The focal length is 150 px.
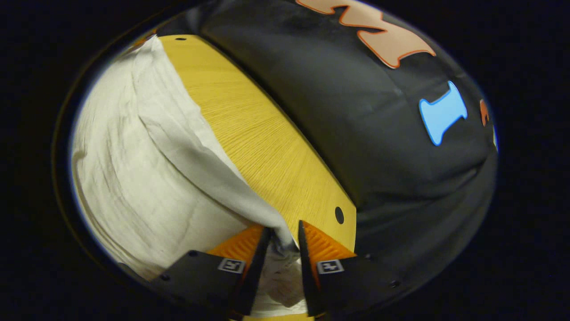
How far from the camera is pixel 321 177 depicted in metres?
0.36

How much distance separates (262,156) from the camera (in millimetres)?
218

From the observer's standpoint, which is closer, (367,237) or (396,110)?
(396,110)

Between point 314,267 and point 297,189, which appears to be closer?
point 314,267

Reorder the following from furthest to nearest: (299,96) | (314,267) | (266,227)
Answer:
1. (299,96)
2. (266,227)
3. (314,267)

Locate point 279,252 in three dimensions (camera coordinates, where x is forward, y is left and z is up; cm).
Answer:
(12.3, 0.6, -10.4)

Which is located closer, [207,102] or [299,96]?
[207,102]

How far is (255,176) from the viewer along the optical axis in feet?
0.61

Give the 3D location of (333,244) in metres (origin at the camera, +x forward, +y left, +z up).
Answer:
(0.091, -0.038, -0.071)

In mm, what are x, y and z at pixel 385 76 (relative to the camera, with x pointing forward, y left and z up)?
(243, -273, 272)

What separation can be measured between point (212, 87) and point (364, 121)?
36.2cm

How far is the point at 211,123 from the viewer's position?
17.1cm

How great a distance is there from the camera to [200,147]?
0.426ft

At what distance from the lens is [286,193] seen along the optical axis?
0.22 m

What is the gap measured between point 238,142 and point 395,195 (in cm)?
55.2

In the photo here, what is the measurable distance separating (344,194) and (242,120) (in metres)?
0.40

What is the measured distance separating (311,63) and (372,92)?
0.18 meters

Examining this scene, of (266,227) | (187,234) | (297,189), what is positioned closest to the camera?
(187,234)

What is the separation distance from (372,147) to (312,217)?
278 mm

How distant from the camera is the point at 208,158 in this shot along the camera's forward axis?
0.13 metres

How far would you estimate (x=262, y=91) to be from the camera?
351 millimetres

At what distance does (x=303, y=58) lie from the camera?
285mm

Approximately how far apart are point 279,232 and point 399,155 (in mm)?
419
